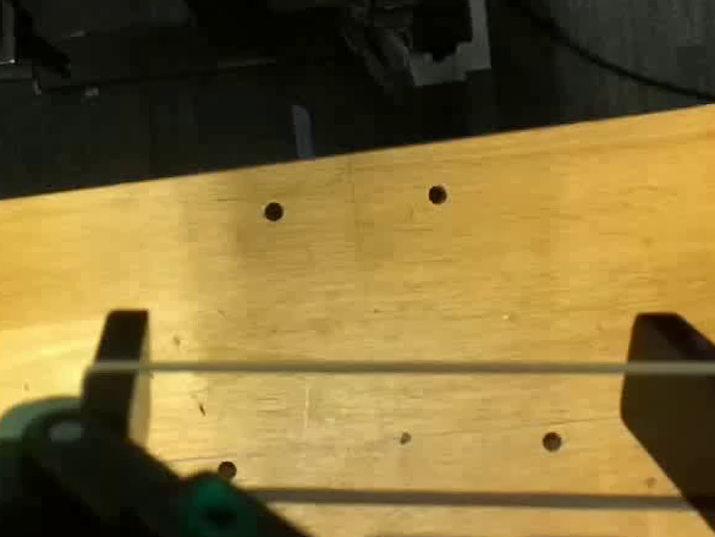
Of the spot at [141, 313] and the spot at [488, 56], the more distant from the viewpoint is the spot at [488, 56].
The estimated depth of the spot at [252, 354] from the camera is 44.6 centimeters.
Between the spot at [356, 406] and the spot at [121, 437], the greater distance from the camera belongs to the spot at [356, 406].
